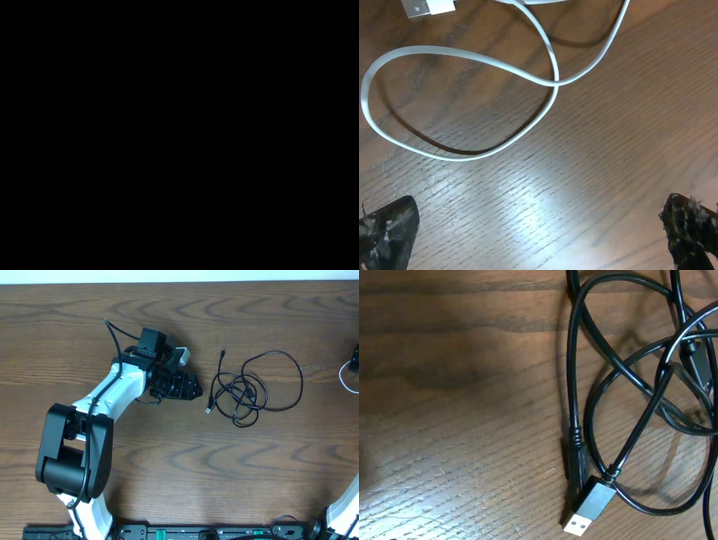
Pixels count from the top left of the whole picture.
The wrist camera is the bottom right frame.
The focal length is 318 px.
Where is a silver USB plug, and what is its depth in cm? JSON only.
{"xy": [587, 510], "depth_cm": 16.6}
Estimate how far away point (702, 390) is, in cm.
20.9
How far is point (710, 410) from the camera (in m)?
0.221
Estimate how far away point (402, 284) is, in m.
0.114
